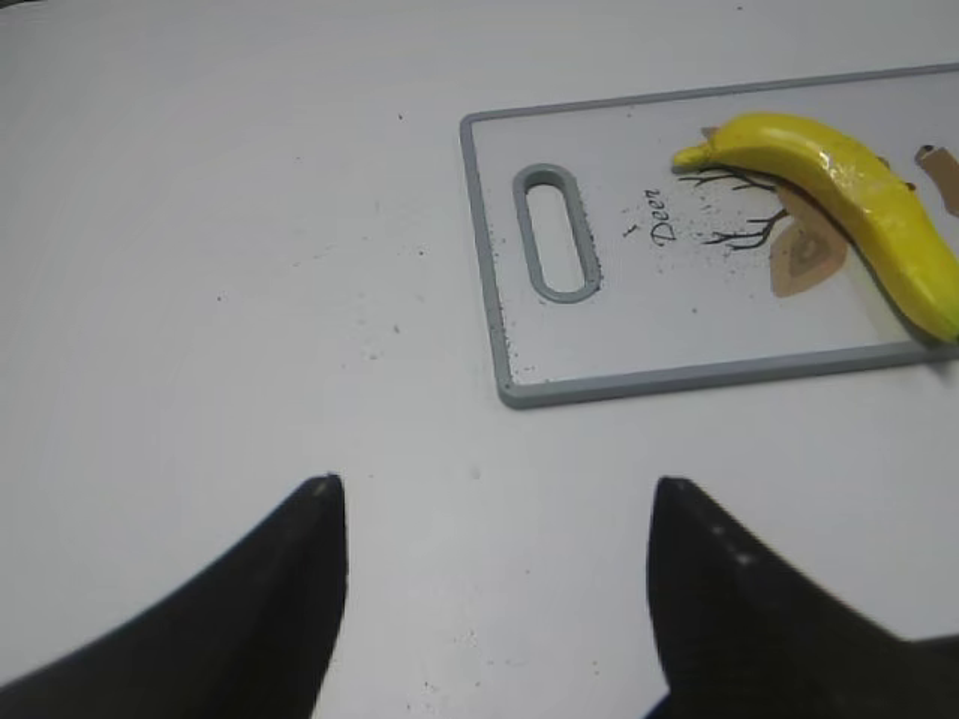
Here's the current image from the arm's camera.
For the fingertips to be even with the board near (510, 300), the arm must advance 287 millimeters.
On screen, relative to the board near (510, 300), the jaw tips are lower.
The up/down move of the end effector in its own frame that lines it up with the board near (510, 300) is 50 millimeters down.
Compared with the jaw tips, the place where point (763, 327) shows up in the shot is higher.
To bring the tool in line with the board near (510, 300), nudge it right.
